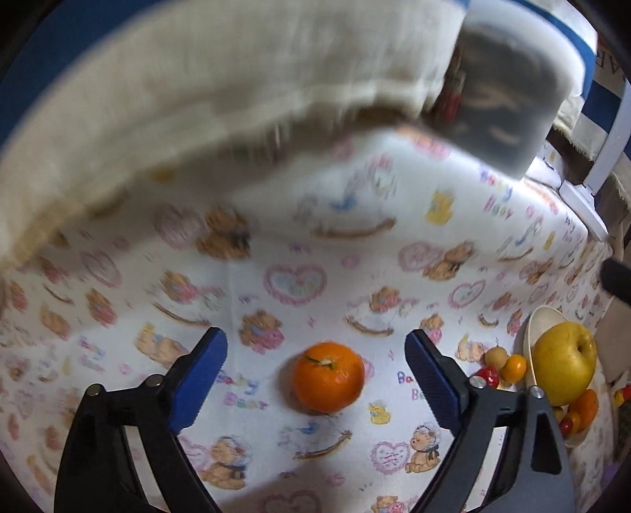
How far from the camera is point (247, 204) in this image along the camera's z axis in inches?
3.97

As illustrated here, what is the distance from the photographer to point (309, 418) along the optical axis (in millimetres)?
134

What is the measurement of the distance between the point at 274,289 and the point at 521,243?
17.2 centimetres

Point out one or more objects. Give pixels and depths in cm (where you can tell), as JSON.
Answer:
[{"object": "orange mandarin", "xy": [327, 377], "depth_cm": 12.4}, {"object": "bowl", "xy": [540, 328]}]

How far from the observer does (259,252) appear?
0.403 ft

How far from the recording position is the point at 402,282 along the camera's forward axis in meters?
0.145

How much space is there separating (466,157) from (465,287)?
9.8 centimetres

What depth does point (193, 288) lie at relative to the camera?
131mm

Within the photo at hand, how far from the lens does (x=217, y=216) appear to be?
0.105 meters

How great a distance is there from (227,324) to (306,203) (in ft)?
0.320

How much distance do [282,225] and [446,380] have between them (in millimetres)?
94

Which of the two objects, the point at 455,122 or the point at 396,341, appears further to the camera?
the point at 396,341

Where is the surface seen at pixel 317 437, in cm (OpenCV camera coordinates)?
(0.2, 11.0, 12.5)

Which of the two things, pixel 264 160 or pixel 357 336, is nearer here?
pixel 264 160

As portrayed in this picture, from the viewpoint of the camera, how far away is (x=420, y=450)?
0.392ft

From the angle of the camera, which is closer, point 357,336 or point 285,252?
point 285,252

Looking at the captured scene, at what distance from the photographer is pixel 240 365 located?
0.492ft

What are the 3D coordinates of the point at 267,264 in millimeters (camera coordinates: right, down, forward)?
(-25, 1, 129)
